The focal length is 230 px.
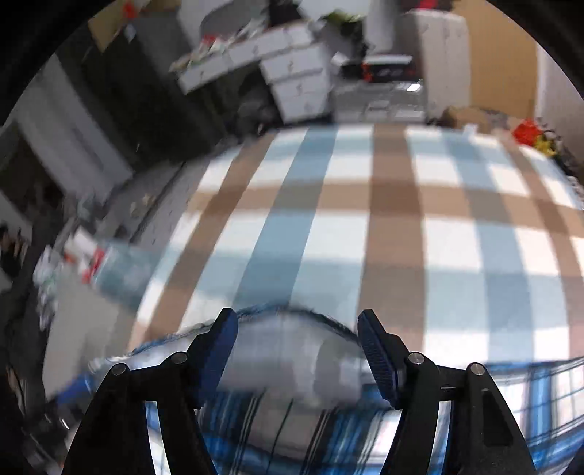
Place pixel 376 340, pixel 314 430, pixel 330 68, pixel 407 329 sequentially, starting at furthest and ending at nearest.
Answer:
pixel 330 68 → pixel 407 329 → pixel 314 430 → pixel 376 340

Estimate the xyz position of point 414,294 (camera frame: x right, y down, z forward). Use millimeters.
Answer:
(108, 39, 186)

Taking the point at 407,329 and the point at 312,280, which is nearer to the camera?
the point at 407,329

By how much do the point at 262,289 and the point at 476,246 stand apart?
9.50 inches

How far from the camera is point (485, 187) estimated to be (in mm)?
215

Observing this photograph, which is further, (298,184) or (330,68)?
(330,68)

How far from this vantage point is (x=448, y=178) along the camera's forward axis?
23.9 cm

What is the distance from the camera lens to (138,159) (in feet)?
6.20

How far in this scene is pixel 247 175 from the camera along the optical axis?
369 millimetres

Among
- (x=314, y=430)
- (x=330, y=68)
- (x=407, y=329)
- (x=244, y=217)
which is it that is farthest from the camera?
(x=330, y=68)

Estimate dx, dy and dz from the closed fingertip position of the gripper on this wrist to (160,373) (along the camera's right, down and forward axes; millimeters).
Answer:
(-51, 7, -68)

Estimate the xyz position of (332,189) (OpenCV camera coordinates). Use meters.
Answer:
(0.047, -0.085, 0.294)

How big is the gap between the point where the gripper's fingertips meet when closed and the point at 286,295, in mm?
103

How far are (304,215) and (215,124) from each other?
178.8cm

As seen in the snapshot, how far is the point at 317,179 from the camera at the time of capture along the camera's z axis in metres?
0.31

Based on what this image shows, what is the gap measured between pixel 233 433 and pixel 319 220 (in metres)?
0.25

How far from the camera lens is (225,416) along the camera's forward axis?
5.78 inches

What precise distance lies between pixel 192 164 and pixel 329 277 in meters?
1.79

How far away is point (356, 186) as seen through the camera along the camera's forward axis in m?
0.28

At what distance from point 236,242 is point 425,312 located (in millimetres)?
240

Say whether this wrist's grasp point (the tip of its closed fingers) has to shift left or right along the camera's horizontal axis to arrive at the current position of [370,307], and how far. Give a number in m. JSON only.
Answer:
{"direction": "right", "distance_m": 0.067}

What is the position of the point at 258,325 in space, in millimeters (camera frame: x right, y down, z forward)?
(-35, 64, 188)

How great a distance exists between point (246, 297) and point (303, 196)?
0.16m

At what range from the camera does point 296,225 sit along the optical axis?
0.912ft

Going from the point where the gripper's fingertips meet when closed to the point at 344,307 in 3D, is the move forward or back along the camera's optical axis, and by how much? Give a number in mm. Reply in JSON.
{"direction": "forward", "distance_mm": 77}

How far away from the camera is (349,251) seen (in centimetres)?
23.7

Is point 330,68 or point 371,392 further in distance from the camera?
point 330,68
